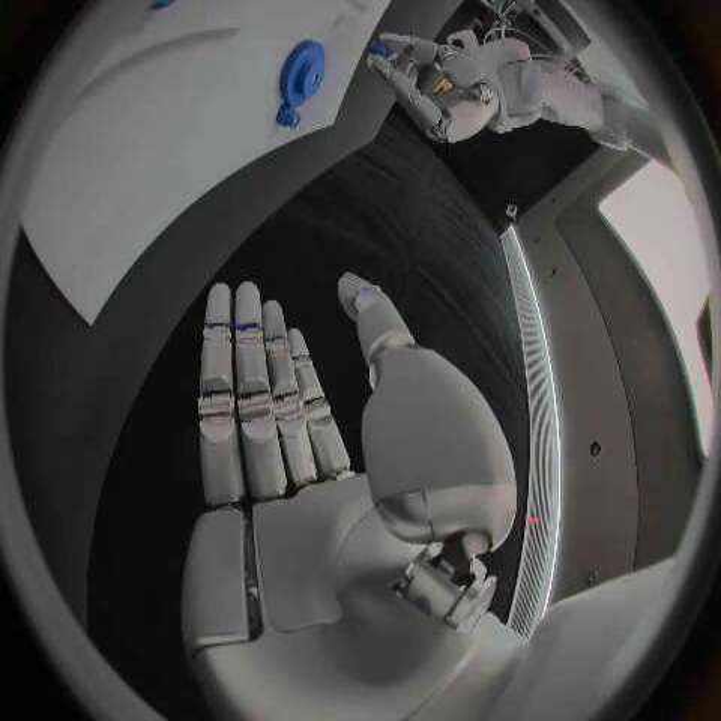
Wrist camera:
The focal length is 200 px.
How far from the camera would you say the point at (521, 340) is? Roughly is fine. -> Somewhere near 166 centimetres.
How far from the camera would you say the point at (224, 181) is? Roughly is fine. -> Somewhere near 14 centimetres.
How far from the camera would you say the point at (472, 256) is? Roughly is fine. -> Somewhere near 143 centimetres.
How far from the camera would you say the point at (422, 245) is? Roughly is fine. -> Somewhere near 103 centimetres.
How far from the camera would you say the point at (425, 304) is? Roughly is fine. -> Somewhere near 90 centimetres.
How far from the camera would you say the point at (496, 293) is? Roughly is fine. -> Somewhere near 153 centimetres.
